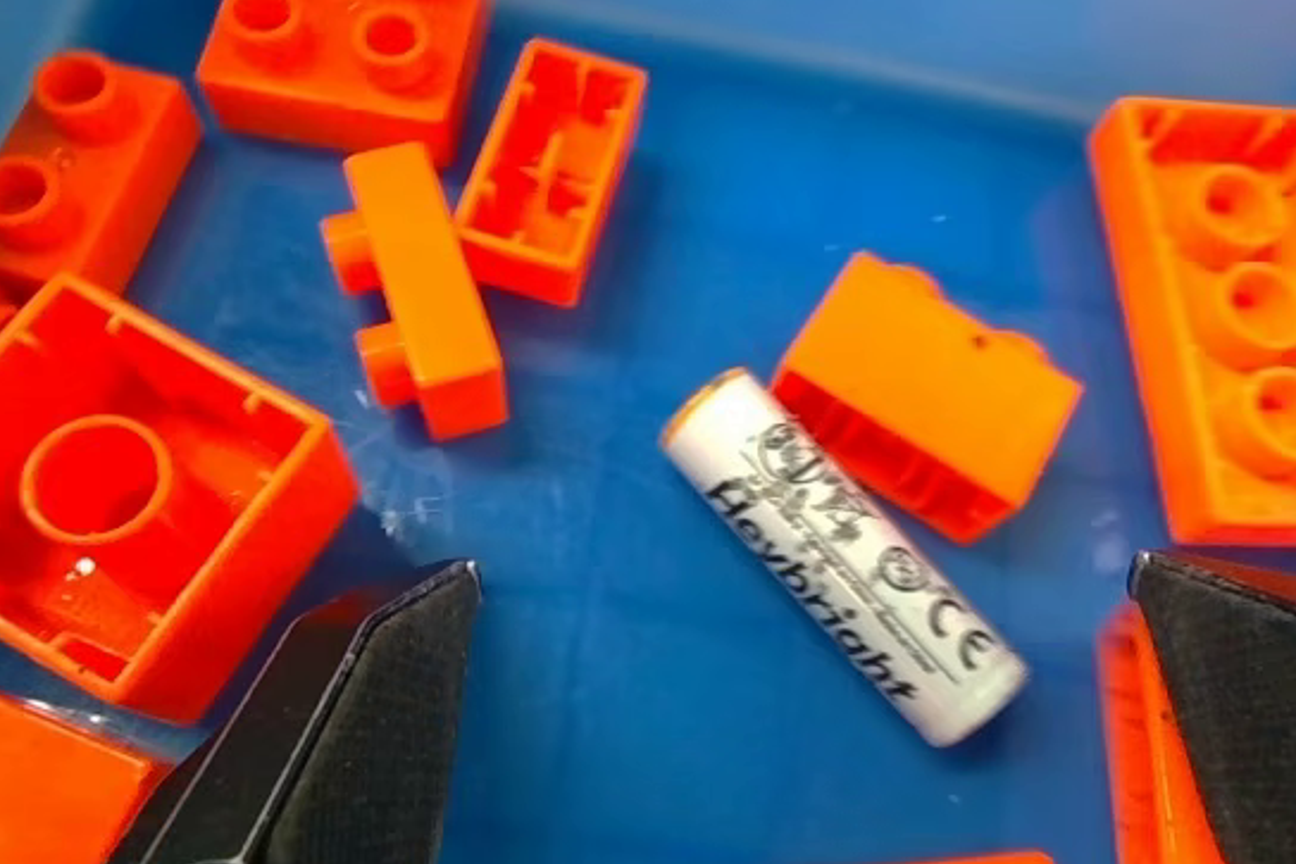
Looking at the battery, how wide is it?
14 millimeters
Figure out the length of the battery.
51 millimeters
